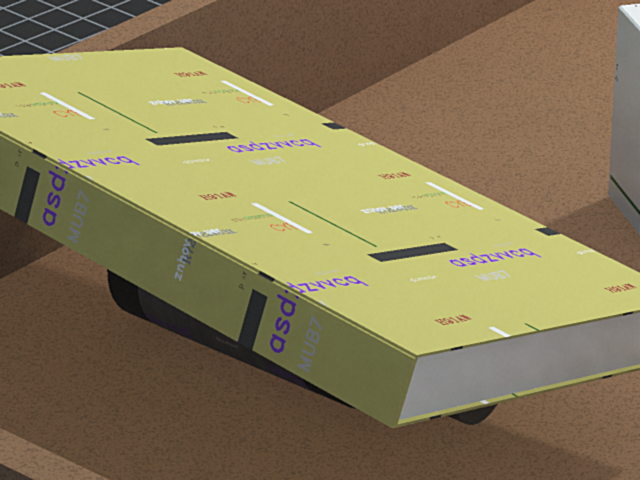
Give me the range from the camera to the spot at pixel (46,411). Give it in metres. The depth is 0.984 m.
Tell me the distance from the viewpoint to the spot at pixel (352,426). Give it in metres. 0.976 m, roughly.
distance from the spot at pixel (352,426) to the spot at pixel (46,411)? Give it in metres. It comes to 0.106 m.
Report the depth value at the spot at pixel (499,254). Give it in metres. It's roughly 0.941 m from the lens.
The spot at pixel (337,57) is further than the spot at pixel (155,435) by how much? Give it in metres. That's about 0.224 m.
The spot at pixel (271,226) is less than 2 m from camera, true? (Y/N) Y
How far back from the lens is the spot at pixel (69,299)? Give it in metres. Around 1.054 m.
